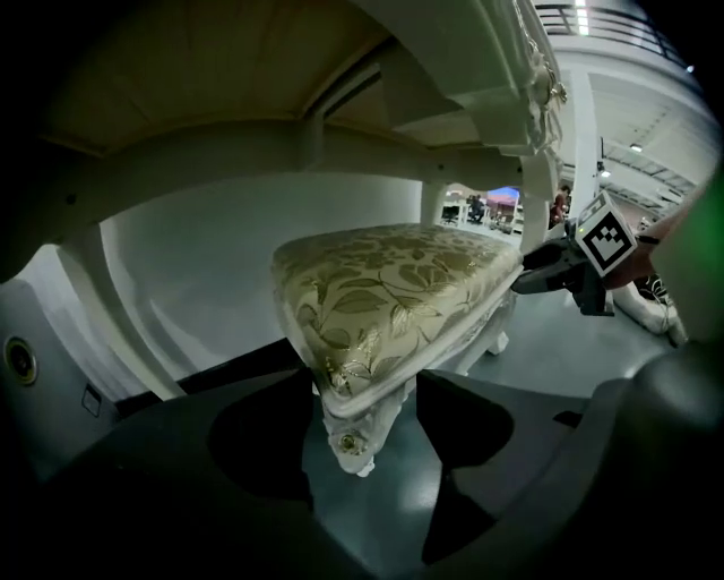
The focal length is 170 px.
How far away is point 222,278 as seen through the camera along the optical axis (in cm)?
31.9

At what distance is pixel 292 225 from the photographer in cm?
37.8

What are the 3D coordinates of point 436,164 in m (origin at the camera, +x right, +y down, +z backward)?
(0.214, -0.365, -0.418)

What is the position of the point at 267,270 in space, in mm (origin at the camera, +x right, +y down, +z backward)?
(-232, -44, -382)

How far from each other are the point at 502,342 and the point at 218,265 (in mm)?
862

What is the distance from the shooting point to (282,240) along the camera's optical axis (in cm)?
37.6

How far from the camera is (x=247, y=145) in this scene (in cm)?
17.9

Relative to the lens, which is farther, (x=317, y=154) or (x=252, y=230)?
(x=252, y=230)

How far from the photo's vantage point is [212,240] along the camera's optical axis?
27.9 centimetres

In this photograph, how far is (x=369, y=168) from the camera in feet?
1.069

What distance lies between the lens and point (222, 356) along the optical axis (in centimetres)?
37.4

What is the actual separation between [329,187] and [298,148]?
6.78 inches

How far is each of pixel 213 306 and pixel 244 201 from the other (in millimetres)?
250

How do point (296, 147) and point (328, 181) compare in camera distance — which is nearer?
point (296, 147)

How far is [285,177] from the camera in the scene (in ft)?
1.051

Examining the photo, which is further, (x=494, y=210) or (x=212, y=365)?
(x=494, y=210)

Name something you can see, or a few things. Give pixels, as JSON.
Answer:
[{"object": "white back panel", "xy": [204, 259]}, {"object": "stool", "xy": [386, 283]}]

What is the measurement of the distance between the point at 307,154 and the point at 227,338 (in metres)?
0.457
